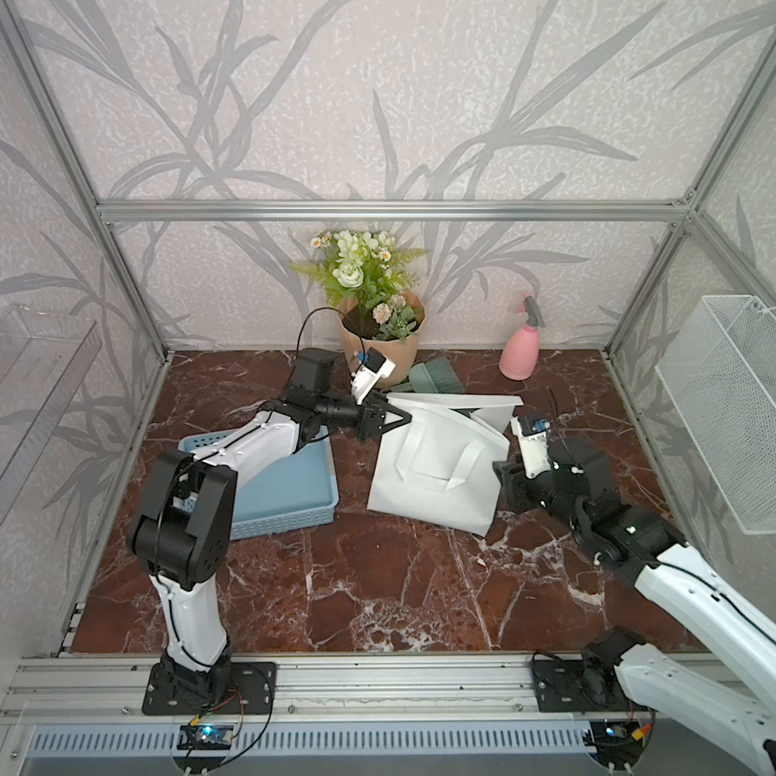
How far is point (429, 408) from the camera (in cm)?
82.5
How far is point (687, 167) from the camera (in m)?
0.918
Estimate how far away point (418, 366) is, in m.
1.182
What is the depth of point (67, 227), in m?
0.904
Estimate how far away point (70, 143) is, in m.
0.856
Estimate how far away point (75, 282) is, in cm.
93.6
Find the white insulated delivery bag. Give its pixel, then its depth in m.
(437, 465), 0.867 m
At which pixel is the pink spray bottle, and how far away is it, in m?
(519, 361), 1.146 m
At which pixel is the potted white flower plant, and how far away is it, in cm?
(368, 275), 94.3 cm
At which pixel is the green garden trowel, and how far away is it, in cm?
(438, 375), 116.0 cm
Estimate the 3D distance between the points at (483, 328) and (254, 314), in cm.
58.8
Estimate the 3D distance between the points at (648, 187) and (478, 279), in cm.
37.4
